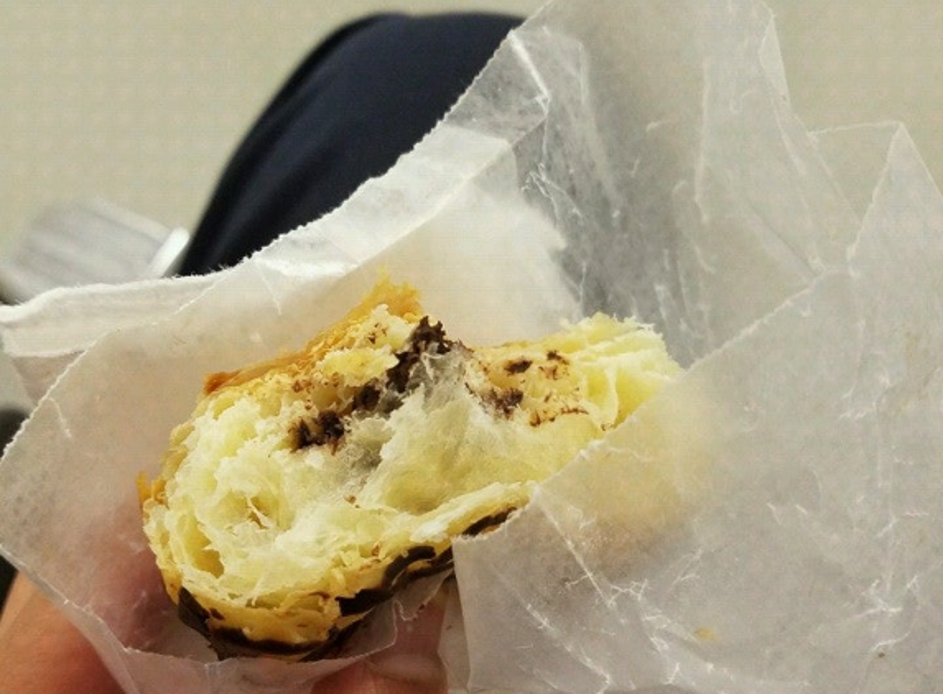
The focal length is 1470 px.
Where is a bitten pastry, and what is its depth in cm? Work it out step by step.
Location: (372, 462)
Opposite edges: (160, 566), (649, 329)
Size in the image = sqrt((649 - 160)**2 + (566 - 329)**2) = 543 px
Physical size ~ 8.5 cm
Depth = focal length * physical size / size in the image = 1470 * 8.5 / 543 = 23.0 cm
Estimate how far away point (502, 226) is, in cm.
26.3
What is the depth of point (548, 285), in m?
0.267
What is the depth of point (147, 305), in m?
0.249
